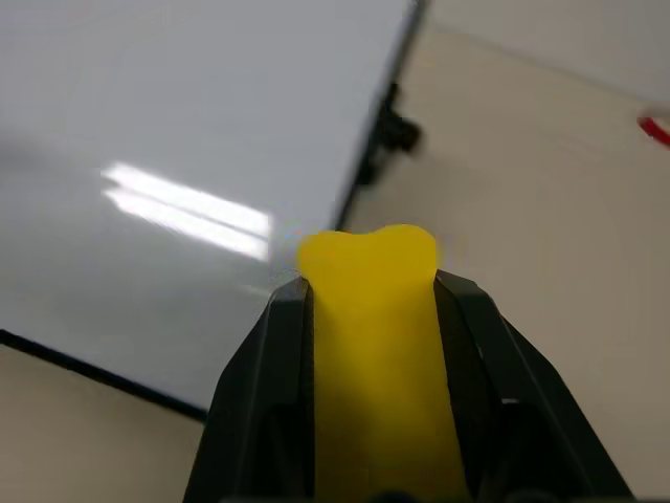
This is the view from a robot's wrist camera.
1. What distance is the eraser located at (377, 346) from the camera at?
3.5 inches
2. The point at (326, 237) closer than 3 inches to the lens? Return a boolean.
False
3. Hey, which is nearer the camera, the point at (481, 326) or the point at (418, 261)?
The point at (481, 326)
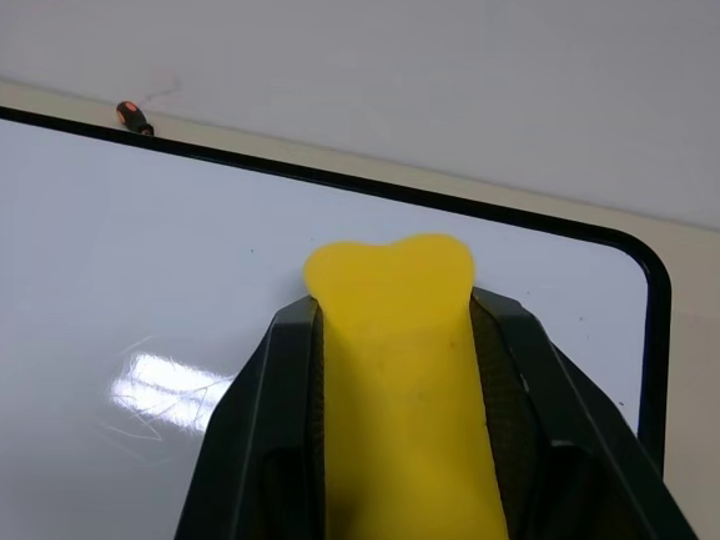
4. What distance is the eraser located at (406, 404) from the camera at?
3.5 inches
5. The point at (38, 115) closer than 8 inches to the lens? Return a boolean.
True
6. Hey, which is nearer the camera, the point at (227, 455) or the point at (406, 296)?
The point at (227, 455)
